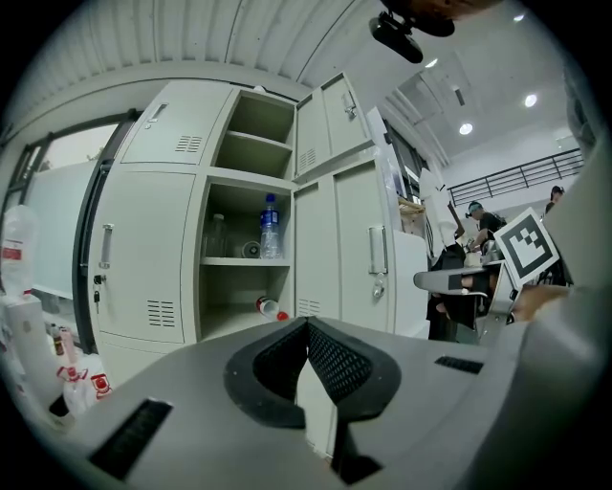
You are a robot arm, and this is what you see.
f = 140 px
- what depth is pixel x=177, y=183 at
- About 10.9 inches
- what depth is pixel x=383, y=231 at
- About 9.8 inches
- what depth is pixel x=279, y=284 at
- About 21.0 inches
- what depth is pixel x=416, y=131 at
- About 128.2 inches
- what depth is pixel x=404, y=200 at
- About 46.7 inches
